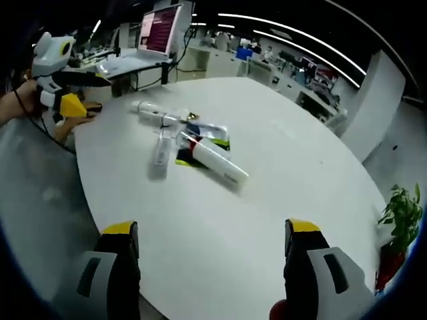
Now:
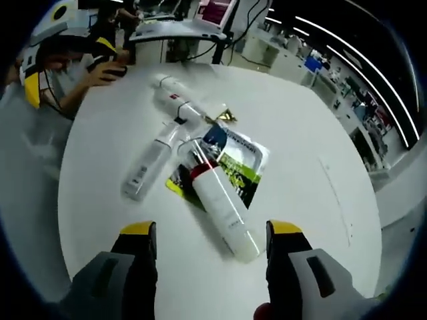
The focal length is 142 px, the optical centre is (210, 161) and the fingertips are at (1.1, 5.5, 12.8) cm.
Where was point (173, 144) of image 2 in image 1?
[170, 138]
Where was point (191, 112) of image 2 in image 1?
[169, 119]
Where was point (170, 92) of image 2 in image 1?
[149, 111]
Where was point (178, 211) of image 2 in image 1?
[190, 173]
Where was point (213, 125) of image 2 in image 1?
[186, 124]
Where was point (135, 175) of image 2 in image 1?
[158, 159]
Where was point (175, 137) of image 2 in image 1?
[169, 135]
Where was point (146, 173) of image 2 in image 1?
[164, 155]
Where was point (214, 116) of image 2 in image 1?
[185, 118]
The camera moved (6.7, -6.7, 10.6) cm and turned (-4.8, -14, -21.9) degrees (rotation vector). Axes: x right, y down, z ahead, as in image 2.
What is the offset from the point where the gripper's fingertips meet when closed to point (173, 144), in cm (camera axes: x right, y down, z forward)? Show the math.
Same point in image 1: (170, 138)
Lens distortion: small
With the camera's turn undone = (170, 138) rotated by (4.8, 14, 21.9) degrees = (218, 120)
Parallax in x = 218 - 173 = 45 px
Pixels from centre = 218 - 210 = 8 px
Depth = (focal length · move right - pixels from centre · move ahead) / parallax = (142 · 6.7 - 8 · 10.6) / 45 = (951.4 - 84.8) / 45 = 866.6 / 45 = 19.3 cm
Right of the camera ≈ -5.2 cm
Down from the camera ≈ -2.3 cm
Offset = (right, down, depth) - fingertips = (-5.2, -2.3, 19.3) - (1.1, 5.5, 12.8) = (-6.3, -7.8, 6.5) cm
If I closed now, would that point be between the fingertips? no
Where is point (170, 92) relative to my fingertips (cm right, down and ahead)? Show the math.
Same point in image 1: (149, 111)
Lens distortion: large, but it has little effect on this depth
With the camera's turn undone = (149, 111) rotated by (4.8, 14, 21.9) degrees = (209, 88)
Parallax in x = 209 - 170 = 39 px
Pixels from centre = 209 - 210 = -1 px
Depth = (focal length · move right - pixels from centre · move ahead) / parallax = (142 · 6.7 - (-1) · 10.6) / 39 = (951.4 - (-10.6)) / 39 = 962 / 39 = 24.7 cm
Right of the camera ≈ -7.9 cm
Down from the camera ≈ -13.5 cm
Offset = (right, down, depth) - fingertips = (-7.9, -13.5, 24.7) - (1.1, 5.5, 12.8) = (-9.0, -19.0, 11.9) cm
If I closed now, would that point be between the fingertips? no
